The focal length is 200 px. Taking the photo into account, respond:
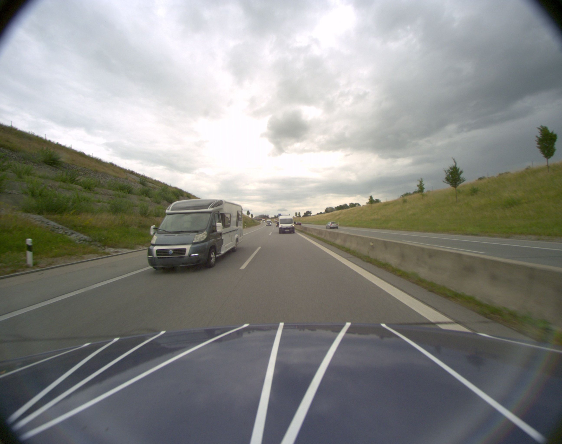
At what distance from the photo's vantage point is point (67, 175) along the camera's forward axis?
22.8 meters

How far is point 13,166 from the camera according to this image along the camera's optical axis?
1987 centimetres

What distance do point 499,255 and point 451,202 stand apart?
90.0ft

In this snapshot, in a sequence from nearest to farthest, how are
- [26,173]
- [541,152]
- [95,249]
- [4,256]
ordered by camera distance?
1. [4,256]
2. [95,249]
3. [26,173]
4. [541,152]

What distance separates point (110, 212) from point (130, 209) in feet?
20.2

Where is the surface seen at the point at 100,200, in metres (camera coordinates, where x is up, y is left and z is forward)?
(2.49, 19.02, 20.67)

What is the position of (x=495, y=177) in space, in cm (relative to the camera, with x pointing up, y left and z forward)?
(710, -3273, 3028)

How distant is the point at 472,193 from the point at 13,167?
2158 inches

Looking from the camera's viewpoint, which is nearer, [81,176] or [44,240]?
[44,240]

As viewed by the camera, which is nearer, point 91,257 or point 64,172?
point 91,257

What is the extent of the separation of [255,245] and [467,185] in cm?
4020

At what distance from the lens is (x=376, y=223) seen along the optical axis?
39.9 m

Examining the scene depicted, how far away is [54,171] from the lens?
79.2ft

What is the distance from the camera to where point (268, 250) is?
1134cm

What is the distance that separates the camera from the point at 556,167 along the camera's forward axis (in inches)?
914

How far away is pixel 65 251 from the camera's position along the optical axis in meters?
9.83

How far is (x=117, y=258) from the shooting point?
10.6 metres

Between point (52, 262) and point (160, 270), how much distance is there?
6.53 meters

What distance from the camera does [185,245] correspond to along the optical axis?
6488 millimetres

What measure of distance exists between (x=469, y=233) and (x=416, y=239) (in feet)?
19.3

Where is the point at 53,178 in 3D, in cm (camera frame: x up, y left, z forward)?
(512, 2546, 2202)

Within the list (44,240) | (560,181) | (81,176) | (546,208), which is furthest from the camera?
(81,176)

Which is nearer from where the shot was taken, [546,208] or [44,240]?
[44,240]
